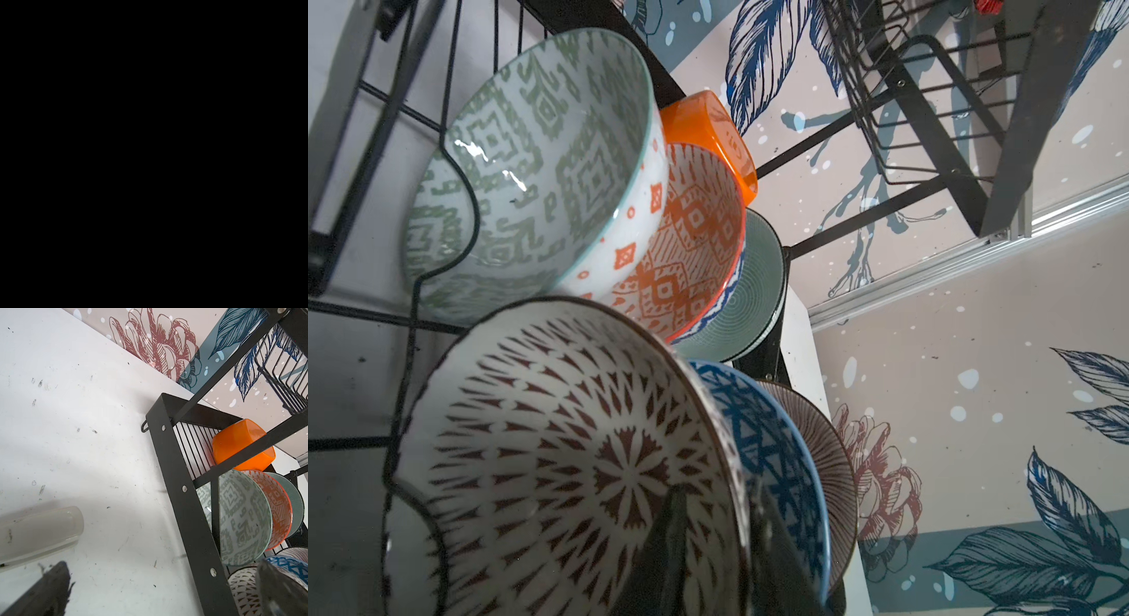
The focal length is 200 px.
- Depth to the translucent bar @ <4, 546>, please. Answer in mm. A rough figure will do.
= 146
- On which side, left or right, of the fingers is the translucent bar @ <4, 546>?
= left
